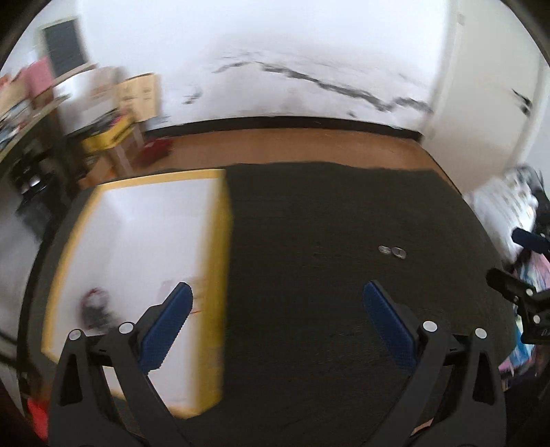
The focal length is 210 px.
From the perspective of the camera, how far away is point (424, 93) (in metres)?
1.221

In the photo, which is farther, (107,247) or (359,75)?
(359,75)

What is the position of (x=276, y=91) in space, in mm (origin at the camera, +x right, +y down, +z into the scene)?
(3, -935, 1299)

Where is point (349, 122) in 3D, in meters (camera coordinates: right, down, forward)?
(0.590, -0.809, 1.491)

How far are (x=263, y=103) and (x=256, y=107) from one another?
5.8 centimetres

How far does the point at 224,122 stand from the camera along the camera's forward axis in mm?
1446

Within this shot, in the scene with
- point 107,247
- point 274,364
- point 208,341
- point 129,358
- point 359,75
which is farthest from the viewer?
point 359,75

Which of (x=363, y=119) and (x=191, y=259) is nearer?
(x=191, y=259)

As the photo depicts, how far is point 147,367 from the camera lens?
56 millimetres

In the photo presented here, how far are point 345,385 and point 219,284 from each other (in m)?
0.227

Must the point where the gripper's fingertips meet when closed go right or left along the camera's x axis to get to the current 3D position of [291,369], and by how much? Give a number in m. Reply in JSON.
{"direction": "right", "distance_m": 0.020}

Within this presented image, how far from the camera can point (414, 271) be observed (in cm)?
30.8

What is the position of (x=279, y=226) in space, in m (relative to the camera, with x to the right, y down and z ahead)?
(0.006, 0.006, 0.366)

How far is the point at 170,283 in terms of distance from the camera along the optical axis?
0.288 metres

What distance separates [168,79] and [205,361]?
5.402 feet

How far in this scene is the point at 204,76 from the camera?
114.7 cm

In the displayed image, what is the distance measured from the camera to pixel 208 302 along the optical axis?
0.217m

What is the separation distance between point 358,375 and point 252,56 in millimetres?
1596

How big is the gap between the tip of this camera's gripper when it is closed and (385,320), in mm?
72

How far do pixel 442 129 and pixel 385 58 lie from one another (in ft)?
2.460

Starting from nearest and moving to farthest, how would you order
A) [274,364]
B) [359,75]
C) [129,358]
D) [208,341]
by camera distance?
[129,358]
[208,341]
[274,364]
[359,75]

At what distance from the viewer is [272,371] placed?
0.721 ft

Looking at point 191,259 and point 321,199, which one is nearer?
point 191,259

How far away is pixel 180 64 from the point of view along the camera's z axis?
1034 mm

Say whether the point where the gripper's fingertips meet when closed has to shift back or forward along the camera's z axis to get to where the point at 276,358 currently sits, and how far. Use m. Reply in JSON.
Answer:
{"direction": "forward", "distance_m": 0.101}

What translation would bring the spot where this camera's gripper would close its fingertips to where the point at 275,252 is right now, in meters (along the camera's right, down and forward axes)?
(0.000, 0.012, 0.204)

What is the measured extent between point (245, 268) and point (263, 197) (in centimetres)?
15.4
